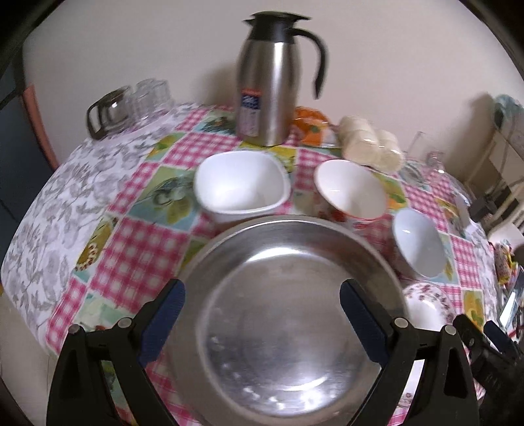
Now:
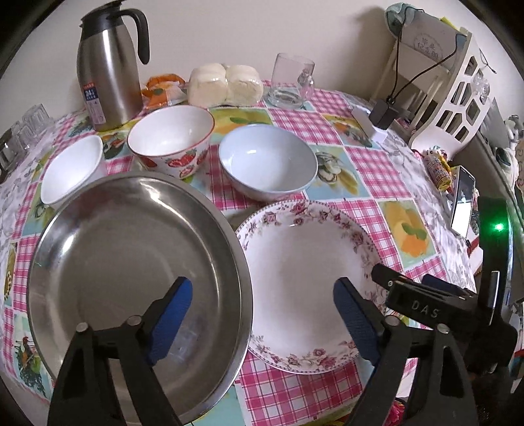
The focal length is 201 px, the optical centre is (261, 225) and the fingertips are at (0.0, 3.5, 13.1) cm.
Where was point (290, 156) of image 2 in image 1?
[426, 242]
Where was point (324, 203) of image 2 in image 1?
[439, 287]
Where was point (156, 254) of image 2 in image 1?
[342, 314]
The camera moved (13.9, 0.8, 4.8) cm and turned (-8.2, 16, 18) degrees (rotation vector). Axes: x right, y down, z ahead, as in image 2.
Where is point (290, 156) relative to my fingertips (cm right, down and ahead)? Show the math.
Same point in image 1: (426, 242)
Lens distortion: too large to triangulate
Depth ≈ 25.4 cm
Right of the camera ≈ 3.8 cm
Down from the camera ≈ -9.1 cm
From the fingertips = (right, down, depth) − fingertips = (3.8, -9.1, 25.4) − (0.0, 3.5, 13.1) = (3.8, -12.6, 12.3) cm
Between the fingers? no
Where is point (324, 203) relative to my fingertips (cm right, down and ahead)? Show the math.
Same point in image 1: (439, 287)
Lens distortion: too large to triangulate
Depth ≈ 22.4 cm
Right of the camera ≈ 7.3 cm
Down from the camera ≈ -2.5 cm
From the fingertips = (right, down, depth) − fingertips = (7.3, -2.5, 22.4) − (0.0, 3.5, 13.1) = (7.3, -6.0, 9.3) cm
Between the fingers? no
